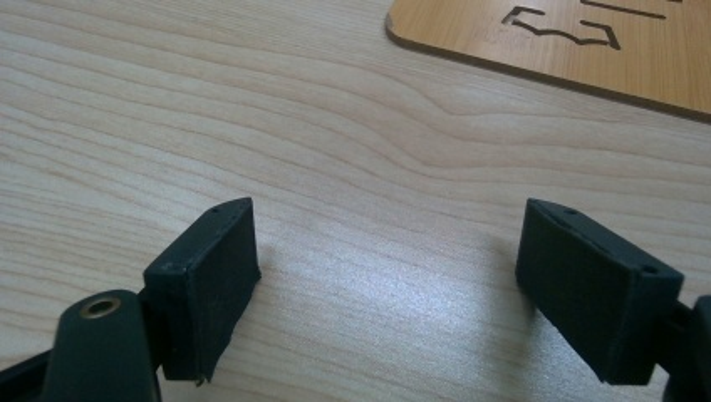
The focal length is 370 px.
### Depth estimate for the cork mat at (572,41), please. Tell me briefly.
Close to 14.9 centimeters.

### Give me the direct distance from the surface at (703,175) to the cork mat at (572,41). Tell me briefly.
Estimated: 6.9 centimeters.

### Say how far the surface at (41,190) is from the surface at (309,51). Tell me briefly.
About 10.7 centimeters.

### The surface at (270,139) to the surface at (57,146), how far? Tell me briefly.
It comes to 7.5 centimeters.

